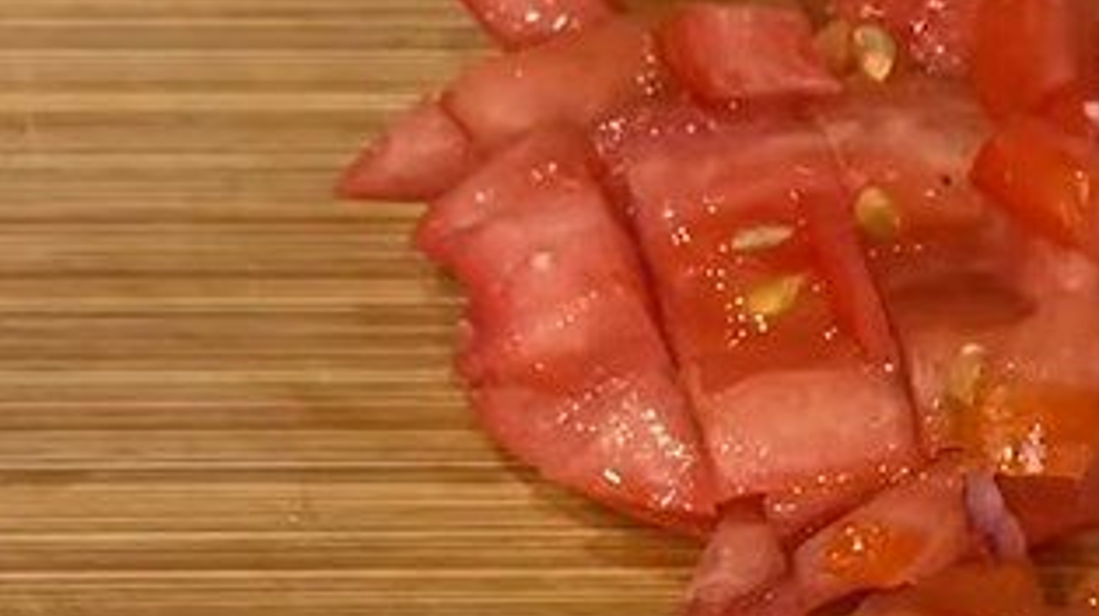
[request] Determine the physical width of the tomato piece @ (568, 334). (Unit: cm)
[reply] 1.6 centimetres
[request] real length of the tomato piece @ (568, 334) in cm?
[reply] 3.2 centimetres
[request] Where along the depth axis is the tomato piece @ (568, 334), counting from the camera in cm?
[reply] 38.2 centimetres
